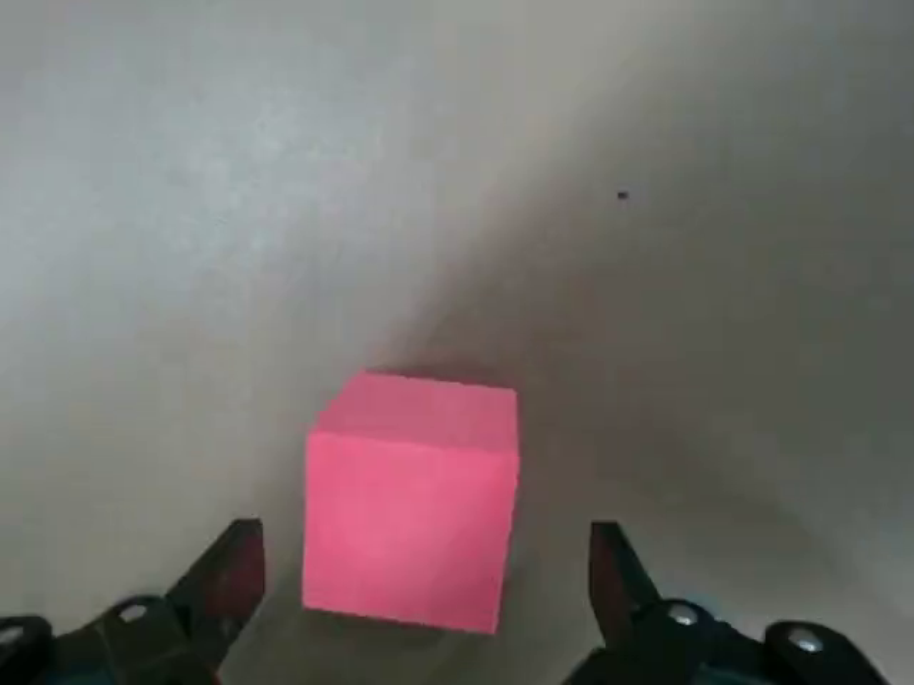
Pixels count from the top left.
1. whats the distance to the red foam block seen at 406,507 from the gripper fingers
0.6 inches.
